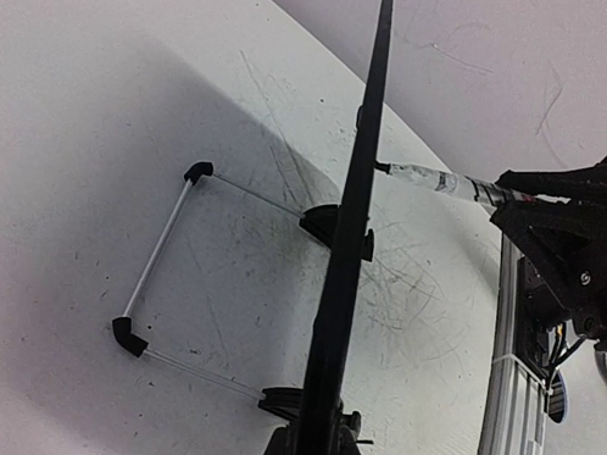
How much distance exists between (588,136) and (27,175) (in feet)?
2.22

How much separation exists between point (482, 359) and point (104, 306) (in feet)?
1.26

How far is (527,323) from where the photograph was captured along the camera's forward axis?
1.560 feet

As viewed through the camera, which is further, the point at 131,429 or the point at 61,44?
the point at 61,44

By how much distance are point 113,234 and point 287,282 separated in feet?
0.44

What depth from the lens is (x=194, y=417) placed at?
0.22 metres

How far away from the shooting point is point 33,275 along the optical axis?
20.8cm

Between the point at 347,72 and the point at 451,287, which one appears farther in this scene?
the point at 347,72

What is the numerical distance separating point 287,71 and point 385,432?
1.333 ft

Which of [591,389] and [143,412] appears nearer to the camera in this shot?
[143,412]

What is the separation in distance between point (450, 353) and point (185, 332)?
27.1 cm

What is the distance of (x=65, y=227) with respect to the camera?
0.769 ft

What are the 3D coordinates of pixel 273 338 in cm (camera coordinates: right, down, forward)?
(-2.1, 7.8, 28.5)

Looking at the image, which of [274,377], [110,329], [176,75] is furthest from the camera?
[176,75]

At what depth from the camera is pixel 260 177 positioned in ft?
1.18

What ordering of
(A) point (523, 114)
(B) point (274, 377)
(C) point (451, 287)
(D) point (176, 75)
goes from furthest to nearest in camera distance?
(A) point (523, 114), (C) point (451, 287), (D) point (176, 75), (B) point (274, 377)

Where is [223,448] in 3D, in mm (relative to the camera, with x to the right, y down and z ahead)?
(-49, 132, 222)

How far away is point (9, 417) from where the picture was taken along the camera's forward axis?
162mm

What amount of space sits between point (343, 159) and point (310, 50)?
202 mm

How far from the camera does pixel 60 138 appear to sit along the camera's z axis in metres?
0.26

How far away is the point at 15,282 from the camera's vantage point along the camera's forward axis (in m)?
0.20

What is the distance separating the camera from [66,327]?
0.21 meters

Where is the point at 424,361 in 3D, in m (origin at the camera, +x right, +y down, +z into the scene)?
(0.113, 0.125, 0.362)
